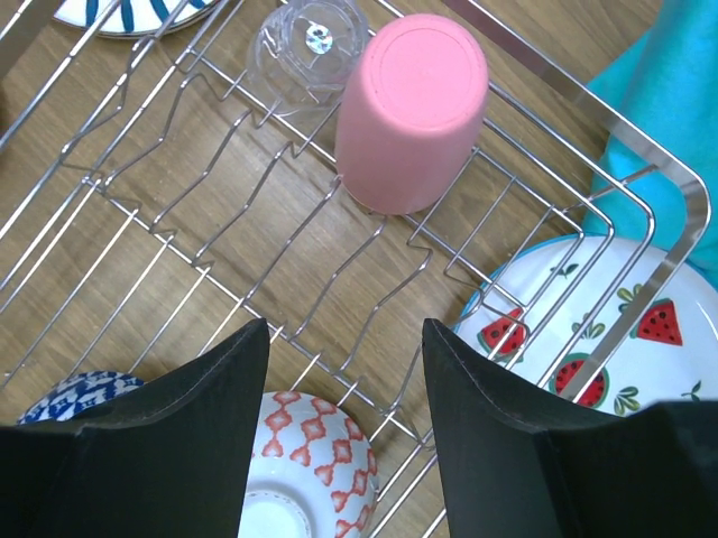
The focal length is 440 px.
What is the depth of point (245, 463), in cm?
11.9
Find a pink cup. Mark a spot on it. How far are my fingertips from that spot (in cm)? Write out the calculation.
Where the fingertips would meet: pixel (344, 329), depth ≈ 14.9 cm
Pink cup: pixel (412, 112), depth ≈ 17.7 cm
Forward = object depth − fingertip depth = 17.7 − 14.9 = 2.8 cm
Right of the fingertips ≈ 2.6 cm
Down from the fingertips ≈ -8.4 cm
Total distance = √(forward² + right² + down²) = √(2.8² + 2.6² + (-8.4)²) = 9.2 cm
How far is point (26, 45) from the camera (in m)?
0.213
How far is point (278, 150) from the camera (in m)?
0.307
